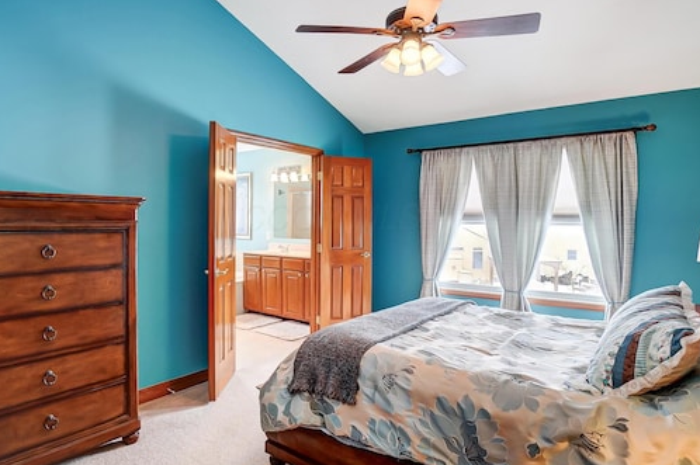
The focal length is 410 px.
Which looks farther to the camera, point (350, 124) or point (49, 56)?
point (350, 124)

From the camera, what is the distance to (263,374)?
3.70 m

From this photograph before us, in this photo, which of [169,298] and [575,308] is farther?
[575,308]

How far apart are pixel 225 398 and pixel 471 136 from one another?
145 inches

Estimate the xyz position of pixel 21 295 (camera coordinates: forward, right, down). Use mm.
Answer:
(2015, -1650, 317)

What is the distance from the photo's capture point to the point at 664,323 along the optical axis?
1651mm

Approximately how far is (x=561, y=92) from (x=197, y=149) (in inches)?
135

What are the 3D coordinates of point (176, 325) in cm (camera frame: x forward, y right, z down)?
(335, -142, 76)

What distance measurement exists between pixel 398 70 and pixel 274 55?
7.15 feet

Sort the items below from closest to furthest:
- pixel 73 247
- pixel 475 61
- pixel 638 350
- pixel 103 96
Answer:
pixel 638 350 < pixel 73 247 < pixel 103 96 < pixel 475 61

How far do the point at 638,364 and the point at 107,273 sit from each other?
2.57m

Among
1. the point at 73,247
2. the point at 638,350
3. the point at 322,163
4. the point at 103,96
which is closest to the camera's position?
the point at 638,350

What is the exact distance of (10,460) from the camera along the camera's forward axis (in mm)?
2002

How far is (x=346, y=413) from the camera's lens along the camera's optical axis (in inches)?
78.7

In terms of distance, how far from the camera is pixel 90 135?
2773 millimetres

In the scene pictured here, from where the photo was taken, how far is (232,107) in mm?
3719

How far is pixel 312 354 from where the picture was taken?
2.21m

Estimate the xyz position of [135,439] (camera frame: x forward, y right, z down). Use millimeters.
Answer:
(2509, -1309, 1256)

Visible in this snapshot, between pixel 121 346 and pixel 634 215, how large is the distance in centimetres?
430

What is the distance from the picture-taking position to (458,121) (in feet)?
15.8

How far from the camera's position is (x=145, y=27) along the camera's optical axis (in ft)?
9.93

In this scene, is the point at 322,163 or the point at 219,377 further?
the point at 322,163

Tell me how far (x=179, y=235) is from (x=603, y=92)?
402cm
